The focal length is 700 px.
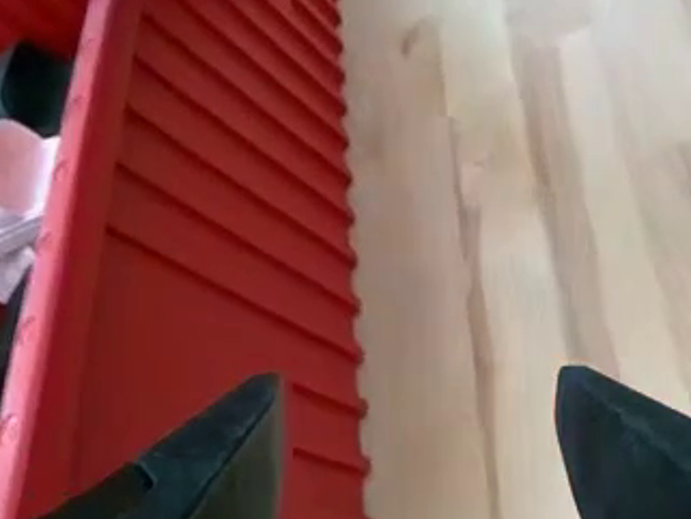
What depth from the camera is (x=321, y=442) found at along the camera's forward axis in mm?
339

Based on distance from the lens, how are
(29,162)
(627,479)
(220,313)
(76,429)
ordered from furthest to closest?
1. (29,162)
2. (220,313)
3. (76,429)
4. (627,479)

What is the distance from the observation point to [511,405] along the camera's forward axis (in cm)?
32.7

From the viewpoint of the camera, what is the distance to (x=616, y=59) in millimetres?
374

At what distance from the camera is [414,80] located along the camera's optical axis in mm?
466

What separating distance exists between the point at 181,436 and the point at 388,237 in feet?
1.13

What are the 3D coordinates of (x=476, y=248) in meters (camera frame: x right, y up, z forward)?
(0.071, 0.006, 0.377)

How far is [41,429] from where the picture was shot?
0.20 m

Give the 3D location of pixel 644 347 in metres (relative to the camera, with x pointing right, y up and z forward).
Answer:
(0.130, -0.039, 0.301)

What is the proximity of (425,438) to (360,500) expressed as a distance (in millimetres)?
46

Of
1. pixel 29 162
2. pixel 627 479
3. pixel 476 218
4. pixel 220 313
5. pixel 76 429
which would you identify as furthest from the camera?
pixel 29 162

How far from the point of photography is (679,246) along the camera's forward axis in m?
0.31

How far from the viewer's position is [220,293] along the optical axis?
309mm

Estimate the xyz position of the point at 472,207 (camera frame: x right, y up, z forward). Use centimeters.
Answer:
(7.1, 2.9, 39.1)

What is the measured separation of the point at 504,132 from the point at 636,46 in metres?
0.08

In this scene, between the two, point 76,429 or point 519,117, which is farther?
point 519,117

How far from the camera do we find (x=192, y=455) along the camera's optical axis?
7.4 centimetres

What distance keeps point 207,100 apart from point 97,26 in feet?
0.23

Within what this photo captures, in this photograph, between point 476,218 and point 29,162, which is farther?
point 29,162

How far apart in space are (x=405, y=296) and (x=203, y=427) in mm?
314

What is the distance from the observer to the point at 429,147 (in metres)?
0.43

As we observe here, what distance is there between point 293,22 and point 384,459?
11.11 inches

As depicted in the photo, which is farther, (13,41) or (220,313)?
(13,41)
